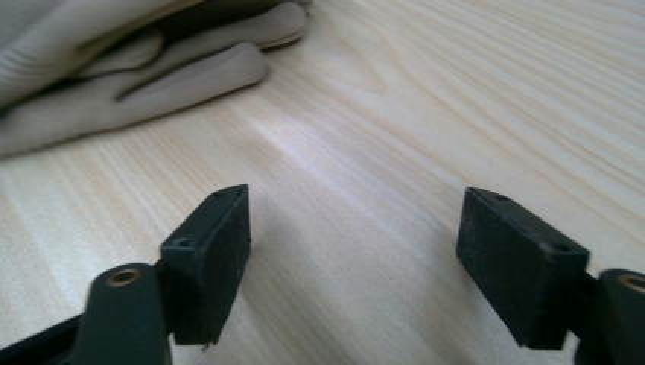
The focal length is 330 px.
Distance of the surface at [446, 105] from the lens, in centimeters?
13.6
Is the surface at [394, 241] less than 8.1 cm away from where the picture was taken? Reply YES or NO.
NO
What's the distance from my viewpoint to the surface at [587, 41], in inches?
6.0
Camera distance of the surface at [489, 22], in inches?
6.3
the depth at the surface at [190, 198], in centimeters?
11.6
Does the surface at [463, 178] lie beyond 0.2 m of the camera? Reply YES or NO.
NO
